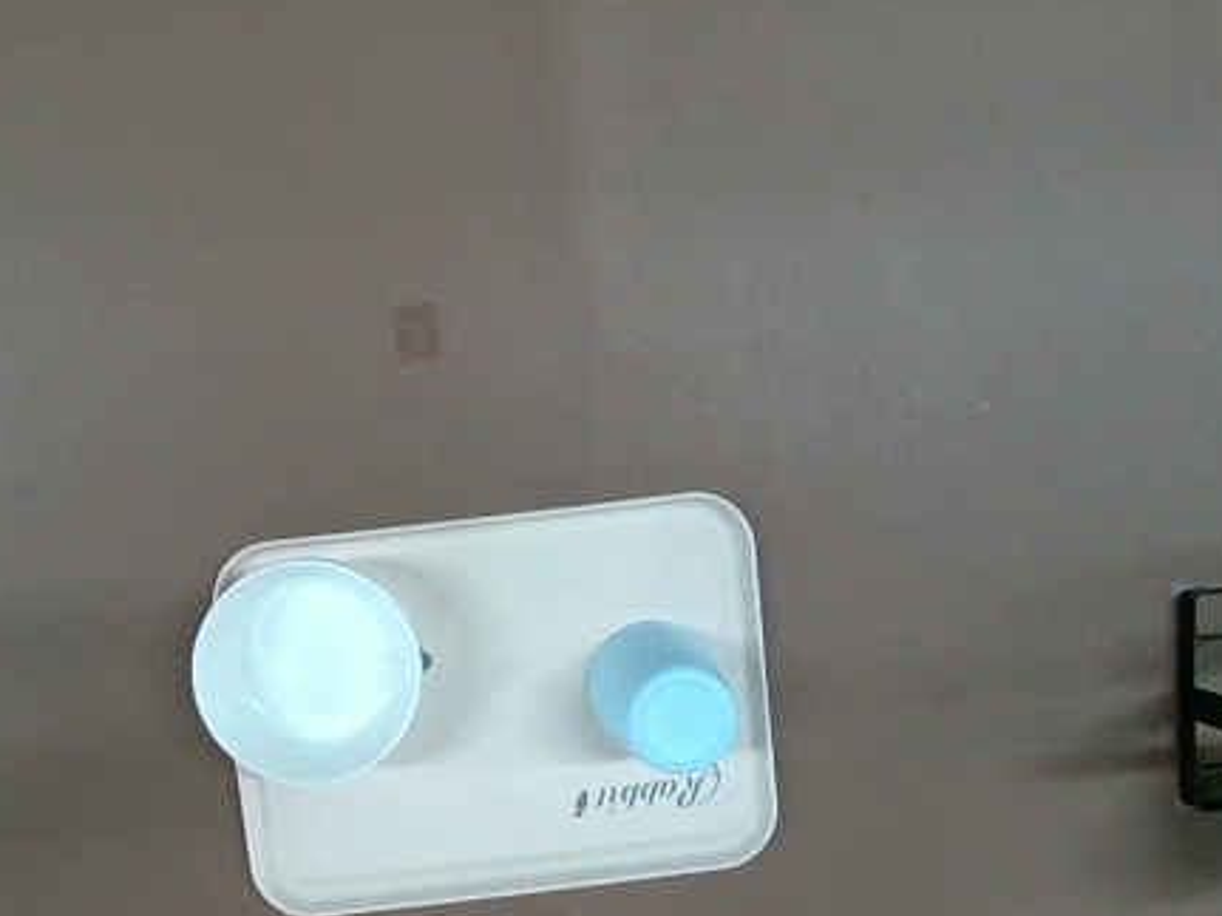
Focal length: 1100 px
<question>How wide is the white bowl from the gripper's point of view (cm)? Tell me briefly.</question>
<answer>Just about 11.9 cm.</answer>
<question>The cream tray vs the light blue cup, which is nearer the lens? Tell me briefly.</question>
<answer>The light blue cup is closer to the camera.</answer>
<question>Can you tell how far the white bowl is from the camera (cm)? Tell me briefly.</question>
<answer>61.1 cm, roughly.</answer>
